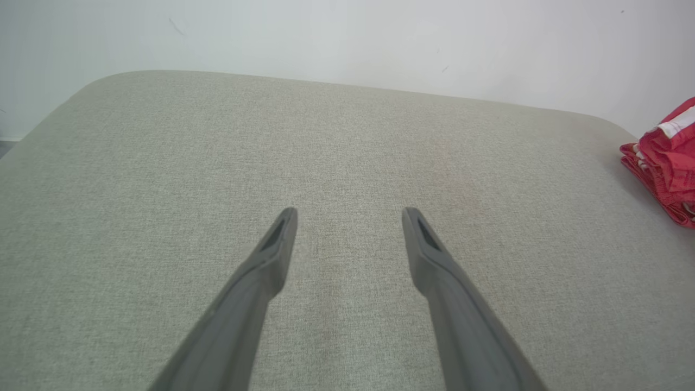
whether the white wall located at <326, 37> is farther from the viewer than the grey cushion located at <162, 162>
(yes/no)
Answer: yes
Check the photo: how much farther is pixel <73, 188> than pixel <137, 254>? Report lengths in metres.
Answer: ~0.031 m
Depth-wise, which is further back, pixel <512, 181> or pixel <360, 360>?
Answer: pixel <512, 181>
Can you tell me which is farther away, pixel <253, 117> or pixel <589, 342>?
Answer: pixel <253, 117>
